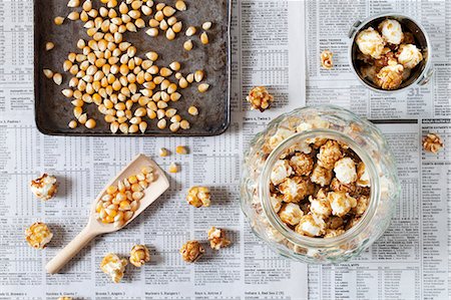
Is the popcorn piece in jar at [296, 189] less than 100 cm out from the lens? Yes.
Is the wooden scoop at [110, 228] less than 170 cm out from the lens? Yes.
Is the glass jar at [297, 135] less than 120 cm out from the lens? Yes.
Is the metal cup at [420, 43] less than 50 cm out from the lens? No.
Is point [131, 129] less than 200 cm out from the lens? Yes.
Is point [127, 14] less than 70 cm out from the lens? No.
